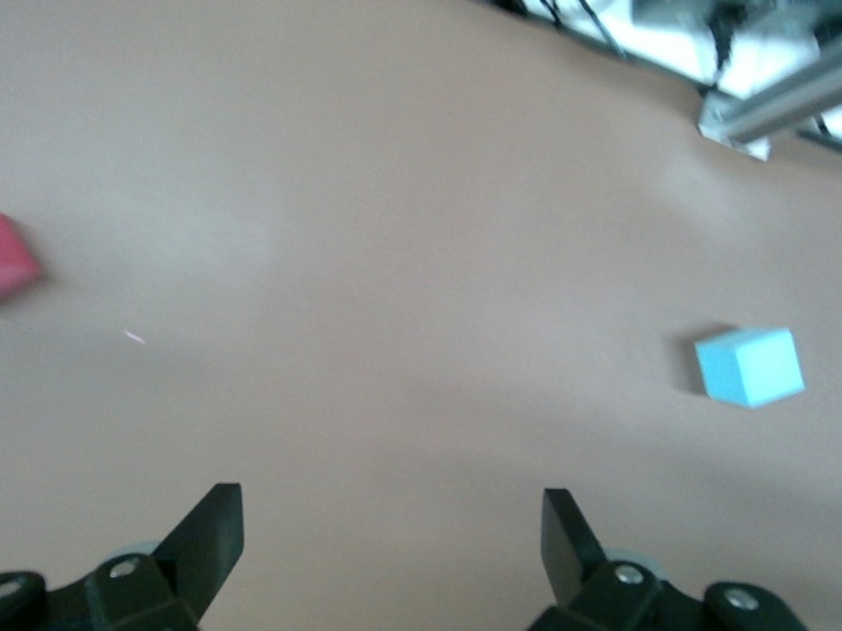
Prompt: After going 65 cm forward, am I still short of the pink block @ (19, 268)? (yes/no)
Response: No.

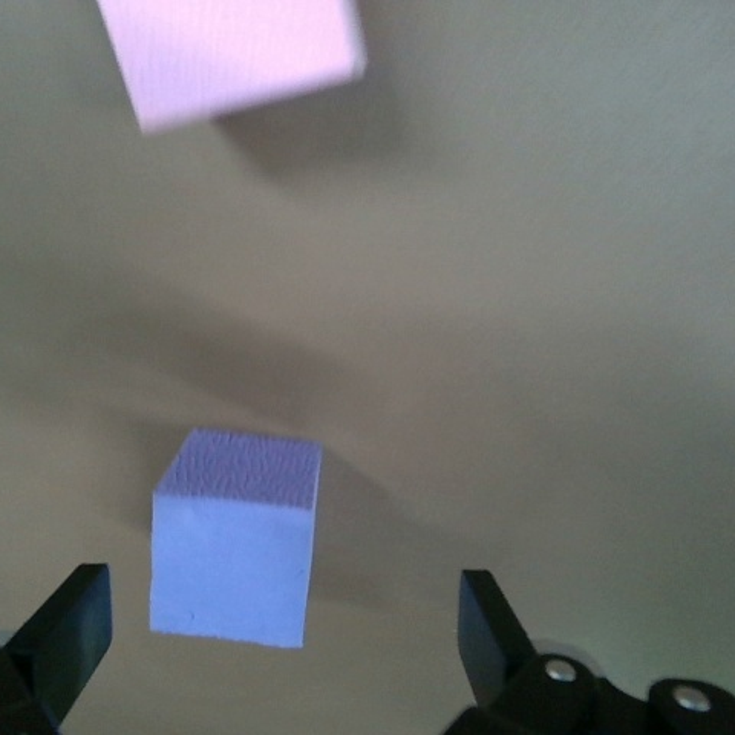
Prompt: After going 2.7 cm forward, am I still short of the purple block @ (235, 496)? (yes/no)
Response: Yes.

